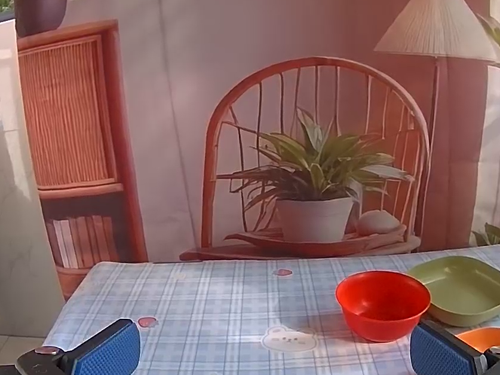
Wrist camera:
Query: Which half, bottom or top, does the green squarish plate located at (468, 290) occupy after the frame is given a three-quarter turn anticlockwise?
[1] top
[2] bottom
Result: [2] bottom
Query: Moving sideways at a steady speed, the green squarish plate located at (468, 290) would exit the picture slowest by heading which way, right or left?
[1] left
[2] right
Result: [1] left
